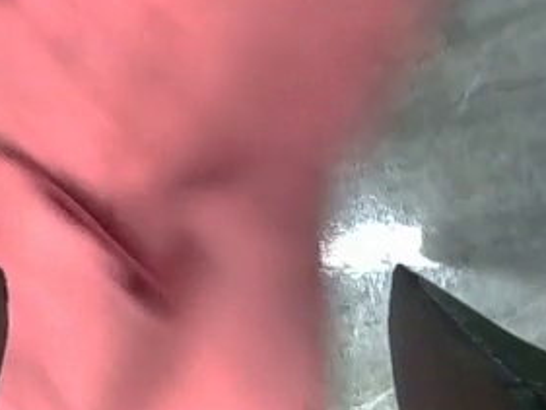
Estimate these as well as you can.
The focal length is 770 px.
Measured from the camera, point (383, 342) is 0.173 meters away.
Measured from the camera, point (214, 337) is 0.187 meters away.
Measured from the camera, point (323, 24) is 0.148 meters away.
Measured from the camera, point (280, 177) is 0.164 meters away.
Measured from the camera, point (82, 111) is 0.176 meters away.
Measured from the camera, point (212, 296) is 0.182 meters away.
